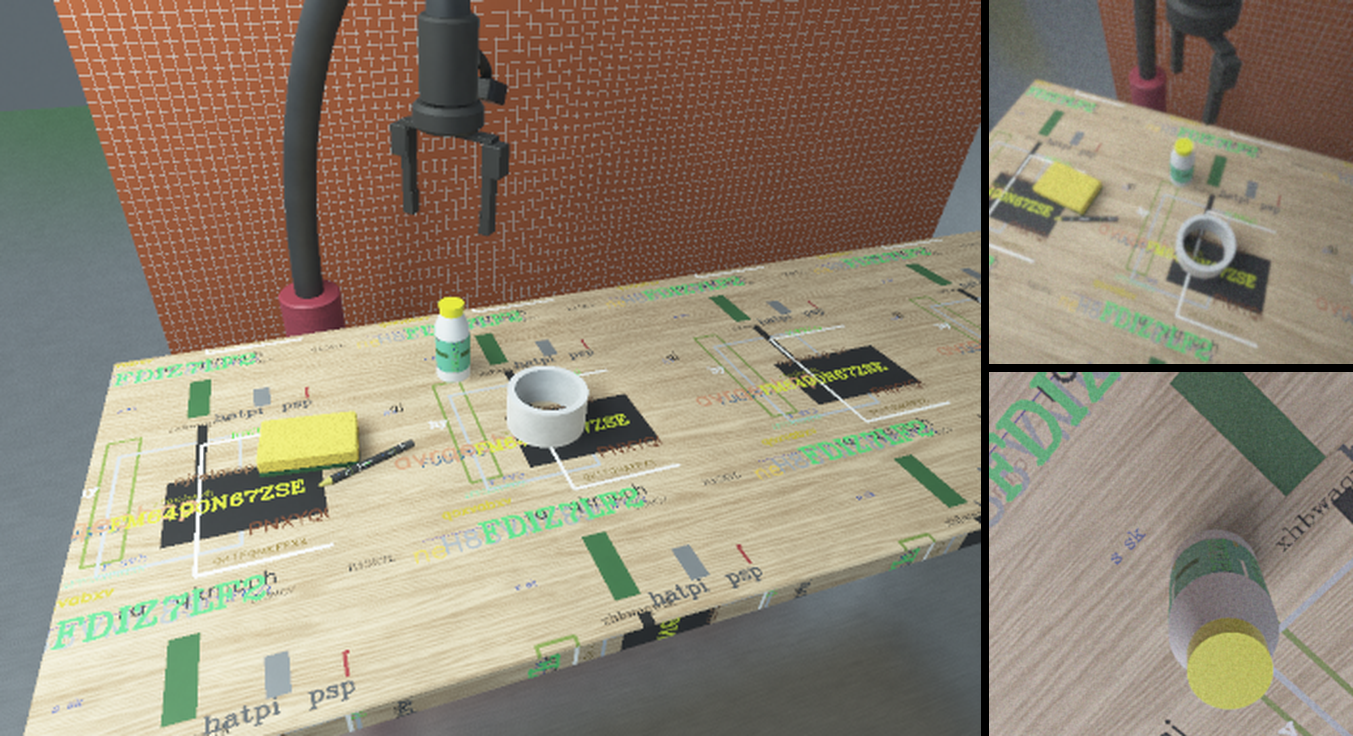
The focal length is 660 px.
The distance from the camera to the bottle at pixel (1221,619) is 23.6 cm.
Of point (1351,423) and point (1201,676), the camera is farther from point (1351,423).
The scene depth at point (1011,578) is 33.0 cm.
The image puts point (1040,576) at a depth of 33.0 cm.
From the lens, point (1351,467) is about 31.3 cm away.
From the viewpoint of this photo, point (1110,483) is 31.5 cm away.
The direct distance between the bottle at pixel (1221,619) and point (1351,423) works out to 12.5 cm.
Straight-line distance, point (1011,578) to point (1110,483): 7.0 cm.
